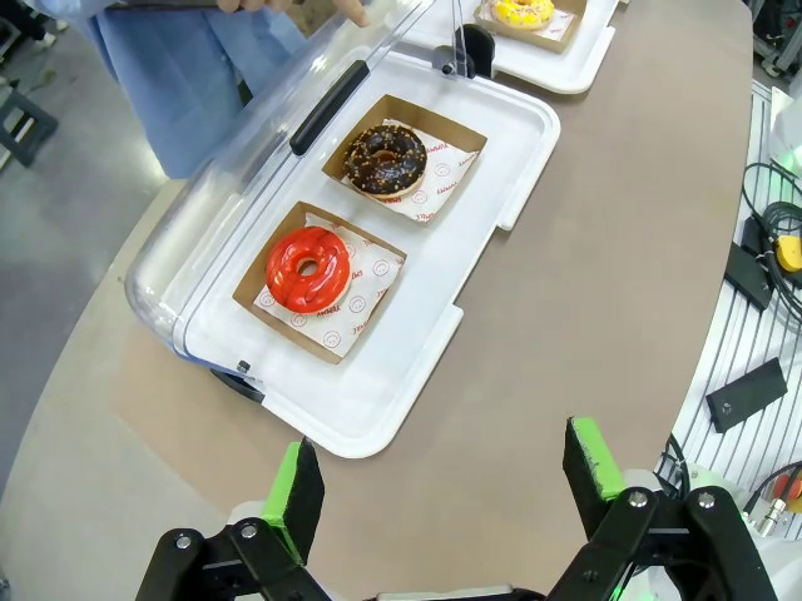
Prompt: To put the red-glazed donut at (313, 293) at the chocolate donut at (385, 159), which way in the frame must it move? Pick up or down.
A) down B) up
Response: B) up

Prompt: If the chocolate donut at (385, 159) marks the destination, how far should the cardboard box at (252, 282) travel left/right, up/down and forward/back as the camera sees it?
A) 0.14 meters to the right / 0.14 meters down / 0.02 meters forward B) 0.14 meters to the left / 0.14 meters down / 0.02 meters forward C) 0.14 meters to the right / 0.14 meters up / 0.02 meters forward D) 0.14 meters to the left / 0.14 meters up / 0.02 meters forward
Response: C) 0.14 meters to the right / 0.14 meters up / 0.02 meters forward

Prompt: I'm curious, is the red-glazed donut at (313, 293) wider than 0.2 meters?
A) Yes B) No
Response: B) No

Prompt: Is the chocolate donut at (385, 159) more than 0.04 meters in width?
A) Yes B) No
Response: A) Yes

